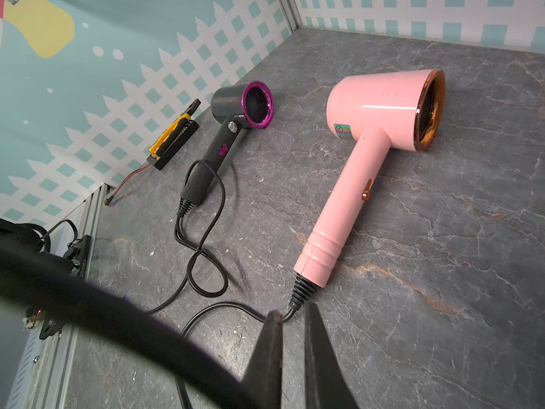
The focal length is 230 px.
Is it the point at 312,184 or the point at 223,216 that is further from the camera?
the point at 223,216

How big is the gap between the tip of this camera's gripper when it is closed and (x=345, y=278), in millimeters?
141

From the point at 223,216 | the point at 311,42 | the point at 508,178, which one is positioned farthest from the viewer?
the point at 311,42

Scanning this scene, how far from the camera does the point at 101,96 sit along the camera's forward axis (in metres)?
0.603

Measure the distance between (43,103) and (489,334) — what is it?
2.814 feet

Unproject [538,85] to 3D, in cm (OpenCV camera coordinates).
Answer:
(27.7, -11.5, 21.5)

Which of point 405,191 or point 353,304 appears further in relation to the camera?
point 405,191

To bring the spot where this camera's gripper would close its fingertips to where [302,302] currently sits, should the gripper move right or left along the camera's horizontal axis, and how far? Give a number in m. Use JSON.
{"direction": "right", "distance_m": 0.022}

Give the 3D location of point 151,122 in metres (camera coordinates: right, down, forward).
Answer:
(-0.346, -0.219, 0.678)

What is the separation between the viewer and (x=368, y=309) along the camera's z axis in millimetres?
197

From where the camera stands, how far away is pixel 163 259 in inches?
15.04

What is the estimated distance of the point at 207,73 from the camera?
0.670 m

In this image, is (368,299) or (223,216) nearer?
(368,299)

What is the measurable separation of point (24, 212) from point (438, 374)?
37.29 inches

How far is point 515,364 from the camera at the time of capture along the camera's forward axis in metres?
0.139

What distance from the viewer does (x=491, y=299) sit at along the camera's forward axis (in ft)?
0.522

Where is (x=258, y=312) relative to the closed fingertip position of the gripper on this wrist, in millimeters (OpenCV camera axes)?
(-22, 60, 154)

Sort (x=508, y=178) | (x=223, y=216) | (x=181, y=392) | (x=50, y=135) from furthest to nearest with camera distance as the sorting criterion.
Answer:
(x=50, y=135) > (x=223, y=216) > (x=181, y=392) > (x=508, y=178)

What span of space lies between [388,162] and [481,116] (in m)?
0.104

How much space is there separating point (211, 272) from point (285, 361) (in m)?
0.148

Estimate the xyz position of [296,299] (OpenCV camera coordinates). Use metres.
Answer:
(0.023, 0.083, 0.218)

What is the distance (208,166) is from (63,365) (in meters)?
0.349

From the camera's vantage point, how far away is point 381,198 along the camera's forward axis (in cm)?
24.4

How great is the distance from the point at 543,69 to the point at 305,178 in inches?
11.04

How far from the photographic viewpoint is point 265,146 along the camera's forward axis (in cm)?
40.5

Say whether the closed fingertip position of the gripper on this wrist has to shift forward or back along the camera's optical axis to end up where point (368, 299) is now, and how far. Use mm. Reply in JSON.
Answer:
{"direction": "forward", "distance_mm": 105}

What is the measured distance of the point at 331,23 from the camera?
56.0 cm
